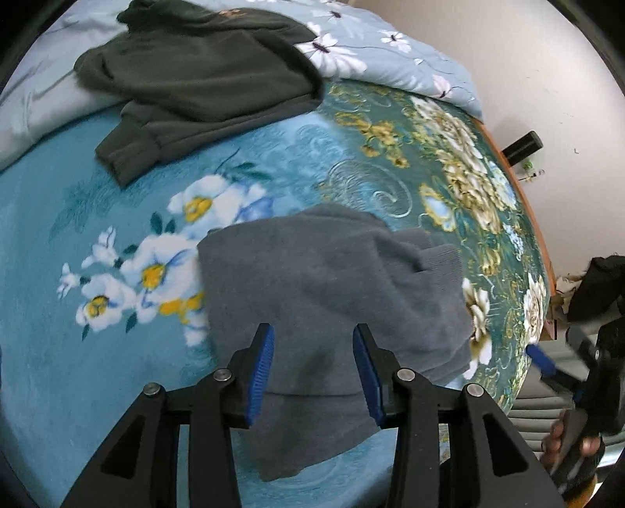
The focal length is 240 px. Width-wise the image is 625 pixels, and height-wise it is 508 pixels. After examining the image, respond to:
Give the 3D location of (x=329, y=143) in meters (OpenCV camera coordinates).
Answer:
(0.024, -0.169, 0.293)

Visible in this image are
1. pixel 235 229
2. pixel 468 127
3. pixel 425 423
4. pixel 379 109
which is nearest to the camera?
pixel 425 423

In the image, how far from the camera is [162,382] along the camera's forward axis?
0.511 feet

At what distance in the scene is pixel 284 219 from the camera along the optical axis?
0.569ft

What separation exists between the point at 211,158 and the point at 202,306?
6.17 inches

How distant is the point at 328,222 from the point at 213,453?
6.19 inches

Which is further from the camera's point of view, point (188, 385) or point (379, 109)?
point (379, 109)

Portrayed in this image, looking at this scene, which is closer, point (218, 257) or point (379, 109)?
point (218, 257)

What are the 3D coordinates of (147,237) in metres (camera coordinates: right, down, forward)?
(-0.150, -0.029, 0.182)

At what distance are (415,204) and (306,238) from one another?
0.758 ft

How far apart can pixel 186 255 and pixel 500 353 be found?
50.8 cm

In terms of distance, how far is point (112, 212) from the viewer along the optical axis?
0.561 feet

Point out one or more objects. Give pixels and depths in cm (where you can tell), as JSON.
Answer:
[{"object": "grey garment", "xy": [332, 293], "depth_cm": 15.5}, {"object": "pale blue flowered duvet", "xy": [391, 59]}, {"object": "ribbed cuff", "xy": [441, 258], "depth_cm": 19.5}, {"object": "dark green garment", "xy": [203, 78], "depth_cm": 20.8}, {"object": "teal floral blanket", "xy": [78, 352]}]

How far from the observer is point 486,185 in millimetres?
485

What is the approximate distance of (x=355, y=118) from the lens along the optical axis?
13.22 inches

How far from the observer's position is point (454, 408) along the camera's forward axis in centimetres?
6.3

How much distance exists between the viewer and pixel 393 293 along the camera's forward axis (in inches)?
6.42

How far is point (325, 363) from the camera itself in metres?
0.15
